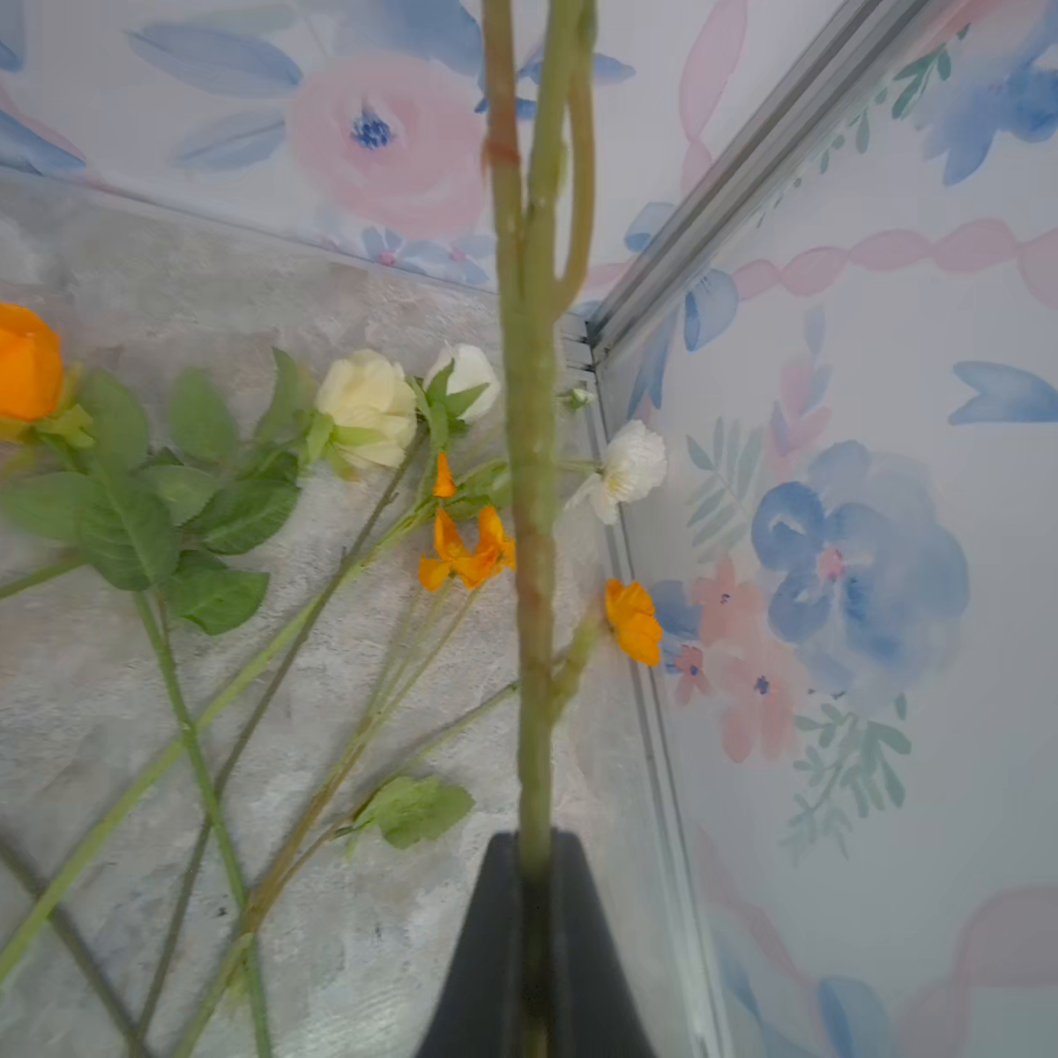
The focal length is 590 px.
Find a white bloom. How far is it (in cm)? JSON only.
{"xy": [364, 394], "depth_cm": 38.1}
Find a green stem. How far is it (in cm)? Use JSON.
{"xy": [53, 570], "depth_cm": 30.1}
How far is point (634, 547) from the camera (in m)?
0.516
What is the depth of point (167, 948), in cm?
27.4
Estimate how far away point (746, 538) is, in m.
0.419
